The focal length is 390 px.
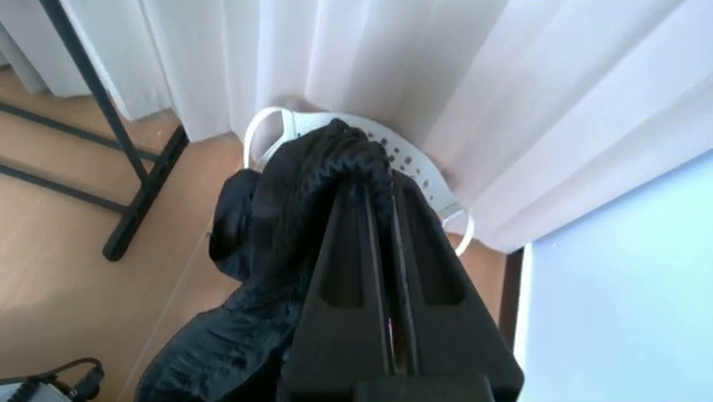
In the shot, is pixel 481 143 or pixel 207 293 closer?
pixel 481 143

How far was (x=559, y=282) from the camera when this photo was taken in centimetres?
90.2

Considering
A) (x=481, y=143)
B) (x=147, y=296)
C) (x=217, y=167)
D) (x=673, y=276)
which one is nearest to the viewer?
(x=673, y=276)

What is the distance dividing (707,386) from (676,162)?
0.34 metres

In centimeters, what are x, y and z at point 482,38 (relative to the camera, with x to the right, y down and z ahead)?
(18.5, -23.9, 58.3)

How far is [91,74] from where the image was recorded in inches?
25.40

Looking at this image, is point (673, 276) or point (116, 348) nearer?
point (673, 276)

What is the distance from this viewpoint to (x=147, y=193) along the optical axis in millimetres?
989

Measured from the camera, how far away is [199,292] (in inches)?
37.17

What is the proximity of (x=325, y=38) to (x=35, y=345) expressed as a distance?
880 millimetres

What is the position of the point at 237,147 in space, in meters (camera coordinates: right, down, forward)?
(-0.340, -0.154, 1.133)

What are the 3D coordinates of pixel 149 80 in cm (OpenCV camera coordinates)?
(-52.1, -30.3, 98.3)

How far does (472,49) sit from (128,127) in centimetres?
93.7

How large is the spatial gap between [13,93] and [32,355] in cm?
70.5

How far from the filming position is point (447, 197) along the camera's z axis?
0.82 metres

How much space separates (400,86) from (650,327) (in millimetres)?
586

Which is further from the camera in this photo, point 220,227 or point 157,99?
point 157,99

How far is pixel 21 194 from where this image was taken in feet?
3.12

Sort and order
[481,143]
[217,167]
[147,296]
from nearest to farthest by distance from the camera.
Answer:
[481,143], [147,296], [217,167]

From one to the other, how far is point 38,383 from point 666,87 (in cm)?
104.3

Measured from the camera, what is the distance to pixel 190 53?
82.7cm

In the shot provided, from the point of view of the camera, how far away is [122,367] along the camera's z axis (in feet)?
2.78

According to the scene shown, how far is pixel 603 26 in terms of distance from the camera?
1.689 ft
